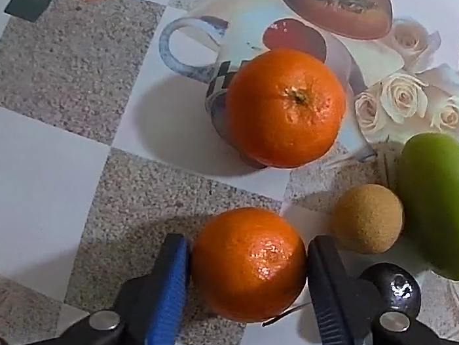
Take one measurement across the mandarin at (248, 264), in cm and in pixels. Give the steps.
Physical size ≈ 3.5 cm
Opposite edges: (248, 206), (248, 323)
Size in pixels = 323 - 206 = 117 px
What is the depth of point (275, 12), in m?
0.159
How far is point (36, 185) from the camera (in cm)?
13.4
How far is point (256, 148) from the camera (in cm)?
12.5
